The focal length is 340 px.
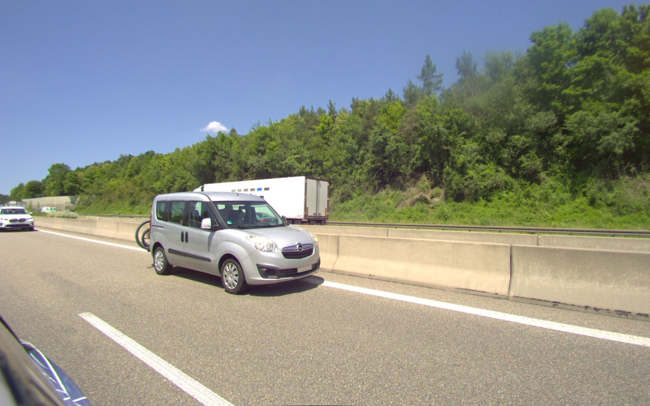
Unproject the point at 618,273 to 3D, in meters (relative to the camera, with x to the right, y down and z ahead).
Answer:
(3.97, 0.93, 4.50)

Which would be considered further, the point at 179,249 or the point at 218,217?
the point at 218,217

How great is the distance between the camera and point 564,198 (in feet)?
89.1

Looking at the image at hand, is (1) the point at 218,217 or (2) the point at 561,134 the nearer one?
(1) the point at 218,217

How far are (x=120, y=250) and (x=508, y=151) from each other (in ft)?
104

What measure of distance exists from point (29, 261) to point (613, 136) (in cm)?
3396

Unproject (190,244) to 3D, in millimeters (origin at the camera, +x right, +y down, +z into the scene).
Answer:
(-2528, 803, 6578)

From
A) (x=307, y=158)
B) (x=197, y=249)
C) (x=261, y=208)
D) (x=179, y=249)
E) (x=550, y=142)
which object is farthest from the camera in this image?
(x=307, y=158)

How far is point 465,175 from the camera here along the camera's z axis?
107 ft

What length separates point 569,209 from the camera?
25.7 m

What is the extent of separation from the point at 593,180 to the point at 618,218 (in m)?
4.08

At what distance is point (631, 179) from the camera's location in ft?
86.9

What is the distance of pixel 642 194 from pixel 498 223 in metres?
9.93

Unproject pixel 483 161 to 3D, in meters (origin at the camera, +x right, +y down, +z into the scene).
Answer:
(16.06, -3.86, 33.21)

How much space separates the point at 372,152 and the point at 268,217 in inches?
1351

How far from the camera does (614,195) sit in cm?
2497

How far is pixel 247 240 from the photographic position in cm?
590

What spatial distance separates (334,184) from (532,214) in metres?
15.8

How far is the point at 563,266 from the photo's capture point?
4.88m

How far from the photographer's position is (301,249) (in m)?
6.42

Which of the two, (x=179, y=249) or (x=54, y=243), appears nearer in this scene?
(x=179, y=249)

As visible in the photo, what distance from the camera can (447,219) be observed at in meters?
30.0

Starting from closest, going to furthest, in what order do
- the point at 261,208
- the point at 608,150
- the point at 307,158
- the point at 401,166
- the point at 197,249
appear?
the point at 197,249, the point at 261,208, the point at 608,150, the point at 401,166, the point at 307,158
